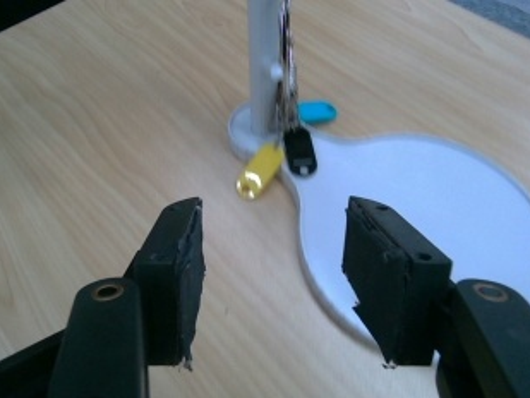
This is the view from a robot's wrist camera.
**What's the real length of the yellow tag, longest dimension (m)?**
0.048

**Grasp planning: width of the yellow tag (m)?**
0.021

**Please determine how far apart the white plate seen at (462, 223) and the yellow tag seen at (261, 172) are. Answer in m.**
0.145

